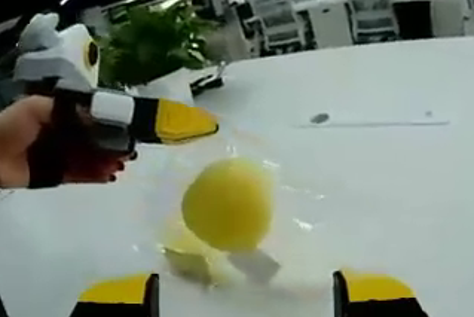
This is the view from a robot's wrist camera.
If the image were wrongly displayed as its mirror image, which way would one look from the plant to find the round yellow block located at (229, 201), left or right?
left
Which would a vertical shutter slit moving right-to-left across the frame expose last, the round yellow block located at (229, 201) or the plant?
the plant
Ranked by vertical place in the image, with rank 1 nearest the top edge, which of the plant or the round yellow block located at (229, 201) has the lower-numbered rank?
the plant
